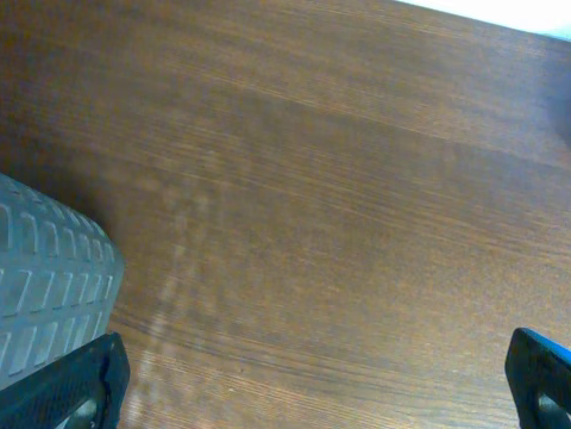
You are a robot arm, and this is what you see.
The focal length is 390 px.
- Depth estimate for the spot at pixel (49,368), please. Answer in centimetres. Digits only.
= 8.0
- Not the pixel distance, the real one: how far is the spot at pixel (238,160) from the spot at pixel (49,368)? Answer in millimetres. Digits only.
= 344
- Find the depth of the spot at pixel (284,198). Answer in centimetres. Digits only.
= 40.0
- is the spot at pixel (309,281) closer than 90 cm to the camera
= Yes
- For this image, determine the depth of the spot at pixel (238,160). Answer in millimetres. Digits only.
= 413
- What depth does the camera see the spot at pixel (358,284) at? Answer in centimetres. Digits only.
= 37.7
